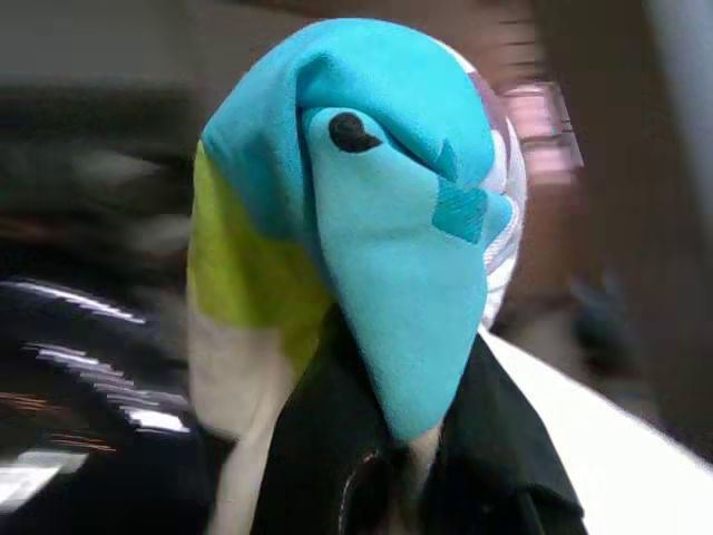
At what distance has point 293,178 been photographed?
0.236 ft

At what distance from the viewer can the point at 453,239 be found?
65mm

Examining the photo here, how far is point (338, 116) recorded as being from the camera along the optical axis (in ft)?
0.22

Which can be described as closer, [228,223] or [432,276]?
[432,276]

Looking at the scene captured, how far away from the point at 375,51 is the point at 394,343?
0.154 ft

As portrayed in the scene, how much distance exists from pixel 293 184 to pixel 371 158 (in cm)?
1.5

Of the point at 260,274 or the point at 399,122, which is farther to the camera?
the point at 260,274

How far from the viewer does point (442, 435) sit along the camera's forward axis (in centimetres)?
6.1

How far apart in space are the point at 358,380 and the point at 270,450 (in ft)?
0.05

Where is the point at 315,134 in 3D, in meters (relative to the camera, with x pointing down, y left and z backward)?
(-0.020, 0.007, -0.067)

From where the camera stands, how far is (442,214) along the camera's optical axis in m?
0.06

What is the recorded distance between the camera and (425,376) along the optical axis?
61mm

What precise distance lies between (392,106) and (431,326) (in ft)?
0.11

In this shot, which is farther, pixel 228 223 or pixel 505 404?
pixel 228 223

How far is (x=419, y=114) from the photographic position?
0.07 metres

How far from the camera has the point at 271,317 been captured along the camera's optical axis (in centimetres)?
10.4

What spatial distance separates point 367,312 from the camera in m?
0.06

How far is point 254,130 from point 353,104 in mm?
19

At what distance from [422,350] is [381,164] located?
26mm

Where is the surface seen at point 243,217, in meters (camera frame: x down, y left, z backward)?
(-0.010, 0.025, -0.096)

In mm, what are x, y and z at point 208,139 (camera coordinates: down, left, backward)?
(-27, 32, -95)
